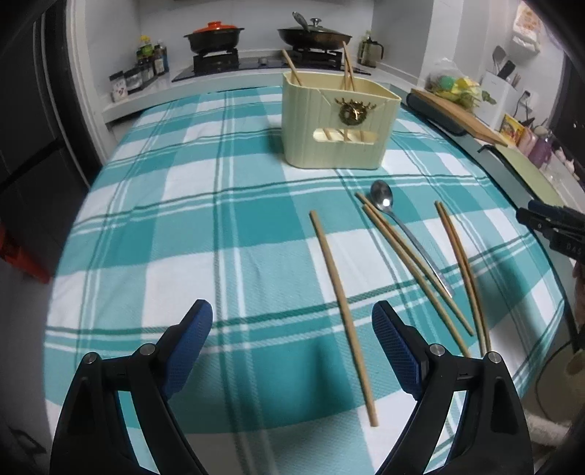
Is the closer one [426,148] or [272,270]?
[272,270]

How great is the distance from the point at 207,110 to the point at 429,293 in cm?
58.6

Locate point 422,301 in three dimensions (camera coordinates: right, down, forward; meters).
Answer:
(0.135, 0.061, 0.198)

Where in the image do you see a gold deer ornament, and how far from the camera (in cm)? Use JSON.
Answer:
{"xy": [353, 113], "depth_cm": 24.6}

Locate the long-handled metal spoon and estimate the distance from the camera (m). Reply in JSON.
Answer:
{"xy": [381, 198], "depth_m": 0.267}

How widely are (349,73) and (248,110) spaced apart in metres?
0.254

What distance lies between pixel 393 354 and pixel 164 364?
0.093m

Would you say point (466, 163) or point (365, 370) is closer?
point (365, 370)

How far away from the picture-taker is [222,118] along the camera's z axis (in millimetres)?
430

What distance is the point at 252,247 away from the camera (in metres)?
0.230

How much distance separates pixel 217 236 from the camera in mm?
236

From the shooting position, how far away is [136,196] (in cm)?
27.1

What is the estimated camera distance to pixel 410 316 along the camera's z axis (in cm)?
18.7

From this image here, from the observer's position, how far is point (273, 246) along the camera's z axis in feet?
0.761

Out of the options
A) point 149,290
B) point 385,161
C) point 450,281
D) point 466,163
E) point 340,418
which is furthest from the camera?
point 466,163

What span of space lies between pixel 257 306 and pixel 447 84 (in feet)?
3.399

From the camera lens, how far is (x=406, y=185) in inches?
12.33

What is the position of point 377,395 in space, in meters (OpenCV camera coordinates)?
(0.071, 0.126, 0.143)

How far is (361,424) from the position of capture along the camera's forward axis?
0.128 metres
